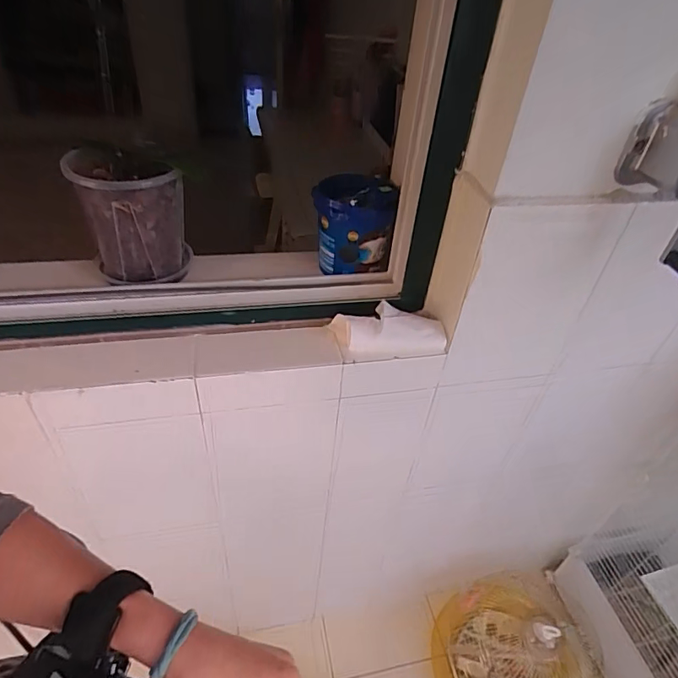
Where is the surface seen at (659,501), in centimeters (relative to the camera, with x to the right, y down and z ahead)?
(81.3, 41.1, 118.6)

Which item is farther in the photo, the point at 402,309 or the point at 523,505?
the point at 523,505

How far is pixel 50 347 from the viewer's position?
0.627 meters

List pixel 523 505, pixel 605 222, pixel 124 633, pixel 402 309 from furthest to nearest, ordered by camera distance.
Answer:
pixel 523 505 > pixel 402 309 > pixel 605 222 > pixel 124 633

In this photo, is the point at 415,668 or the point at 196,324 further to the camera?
the point at 415,668

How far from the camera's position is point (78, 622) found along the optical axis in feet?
1.040

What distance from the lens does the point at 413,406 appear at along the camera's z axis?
0.753 meters

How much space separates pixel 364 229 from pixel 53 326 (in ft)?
1.484

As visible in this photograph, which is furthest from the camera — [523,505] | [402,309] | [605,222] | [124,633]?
[523,505]

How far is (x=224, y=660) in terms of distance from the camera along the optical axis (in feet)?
1.028

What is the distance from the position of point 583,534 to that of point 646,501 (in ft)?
0.565

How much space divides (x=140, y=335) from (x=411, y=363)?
0.382m

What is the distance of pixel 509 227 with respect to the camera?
1.894 ft

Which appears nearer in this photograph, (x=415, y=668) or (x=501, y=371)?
(x=501, y=371)

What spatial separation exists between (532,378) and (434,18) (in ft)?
1.739

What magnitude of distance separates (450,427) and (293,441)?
0.276 m

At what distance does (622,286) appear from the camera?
0.663 m

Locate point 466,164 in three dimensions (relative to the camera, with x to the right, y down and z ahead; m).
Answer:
(0.162, -0.220, 0.601)

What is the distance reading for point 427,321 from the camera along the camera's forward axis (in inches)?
27.19

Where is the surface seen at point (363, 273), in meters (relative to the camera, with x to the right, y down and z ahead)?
(0.040, -0.105, 0.763)

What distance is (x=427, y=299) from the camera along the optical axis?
721mm

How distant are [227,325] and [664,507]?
121.3 centimetres

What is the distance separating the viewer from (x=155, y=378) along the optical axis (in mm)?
601
